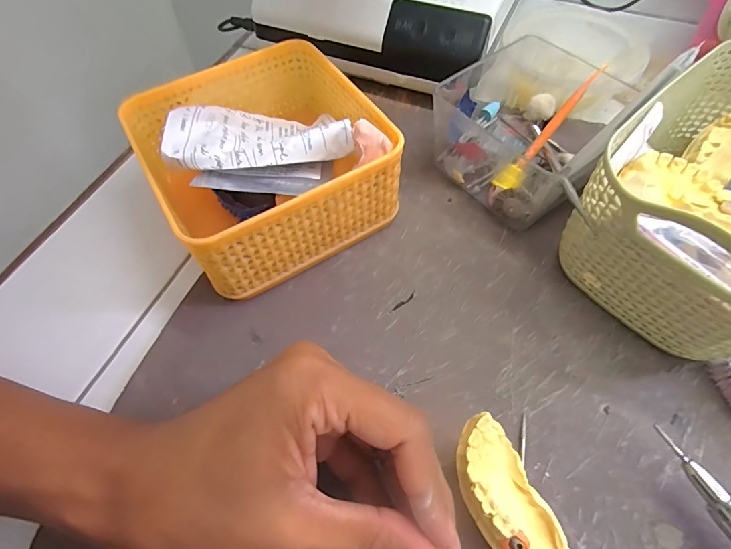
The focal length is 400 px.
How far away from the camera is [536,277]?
0.812 feet

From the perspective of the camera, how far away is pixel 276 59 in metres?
0.273

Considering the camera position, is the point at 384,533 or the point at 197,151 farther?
the point at 197,151

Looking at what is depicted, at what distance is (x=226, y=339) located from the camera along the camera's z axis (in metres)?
0.233

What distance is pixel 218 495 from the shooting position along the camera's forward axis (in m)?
0.133

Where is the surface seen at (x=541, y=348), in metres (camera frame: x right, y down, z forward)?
(0.098, 0.041, 0.225)

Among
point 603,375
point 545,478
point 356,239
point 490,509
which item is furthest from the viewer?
point 356,239

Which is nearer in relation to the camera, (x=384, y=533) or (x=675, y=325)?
(x=384, y=533)

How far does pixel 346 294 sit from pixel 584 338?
138 mm

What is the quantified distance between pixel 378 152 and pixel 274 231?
2.73 inches

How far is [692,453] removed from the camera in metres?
0.197

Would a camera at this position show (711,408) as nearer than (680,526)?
No

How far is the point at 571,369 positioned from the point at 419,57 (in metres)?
0.234

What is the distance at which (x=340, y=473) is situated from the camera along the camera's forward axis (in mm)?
180

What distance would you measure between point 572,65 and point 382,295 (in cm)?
19.5

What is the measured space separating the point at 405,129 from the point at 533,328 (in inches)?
7.09

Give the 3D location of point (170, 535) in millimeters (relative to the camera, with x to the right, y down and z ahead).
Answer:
(-64, 86, 133)

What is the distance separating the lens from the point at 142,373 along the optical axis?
221 millimetres

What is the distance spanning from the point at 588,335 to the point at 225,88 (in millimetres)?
275

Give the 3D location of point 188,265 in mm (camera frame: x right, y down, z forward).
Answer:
(-115, -6, 263)

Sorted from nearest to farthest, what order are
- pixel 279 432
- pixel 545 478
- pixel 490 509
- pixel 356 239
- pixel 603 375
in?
pixel 279 432, pixel 490 509, pixel 545 478, pixel 603 375, pixel 356 239

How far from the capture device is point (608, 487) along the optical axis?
19.0 centimetres

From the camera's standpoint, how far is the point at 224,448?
13.6 centimetres
